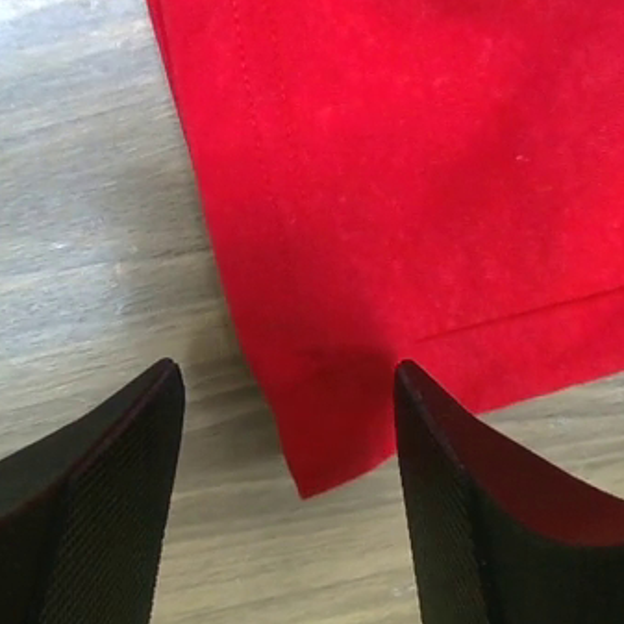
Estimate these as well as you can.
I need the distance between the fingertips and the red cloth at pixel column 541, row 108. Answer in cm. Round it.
7 centimetres.
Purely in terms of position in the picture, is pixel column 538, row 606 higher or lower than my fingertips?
Lower.
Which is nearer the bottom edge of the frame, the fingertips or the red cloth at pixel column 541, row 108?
The fingertips.
